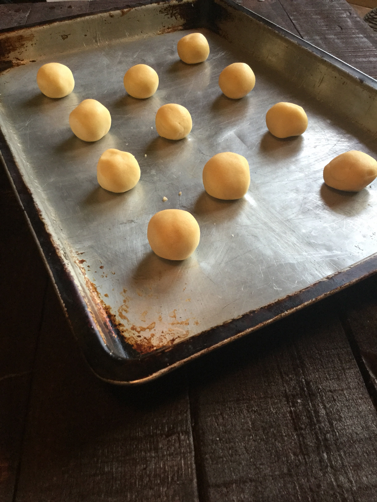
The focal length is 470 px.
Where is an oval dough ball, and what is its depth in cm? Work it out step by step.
Position in the image: (173, 234)
Edges: (148, 224), (197, 244)
Span in pixels = √((197 − 148)² + (244 − 224)²) = 53 px
Real span ≈ 3.5 cm
Depth = focal length × real span / span in pixels = 470 × 3.5 / 53 = 31.0 cm
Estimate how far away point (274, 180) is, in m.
0.37
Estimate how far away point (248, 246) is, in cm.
32.3
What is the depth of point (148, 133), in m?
0.40
